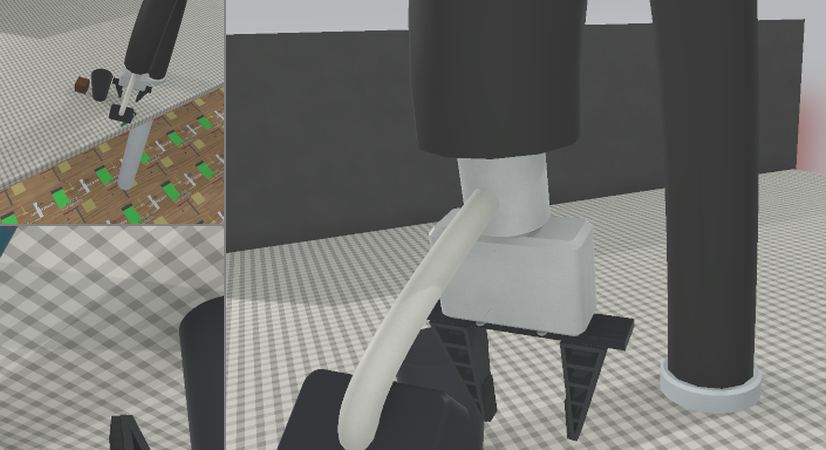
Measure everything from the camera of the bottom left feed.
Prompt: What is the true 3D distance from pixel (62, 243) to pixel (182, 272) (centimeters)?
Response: Somewhere around 6.3 centimeters.

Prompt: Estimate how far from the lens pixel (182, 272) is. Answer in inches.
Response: Pixel (182, 272) sits about 9.0 inches away.

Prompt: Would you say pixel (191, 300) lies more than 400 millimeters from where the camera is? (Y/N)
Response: N

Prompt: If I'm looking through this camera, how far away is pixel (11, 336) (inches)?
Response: I'd estimate 10.1 inches.

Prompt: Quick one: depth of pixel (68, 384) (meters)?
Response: Close to 0.302 meters.

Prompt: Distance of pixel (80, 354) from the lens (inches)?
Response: Close to 10.9 inches.

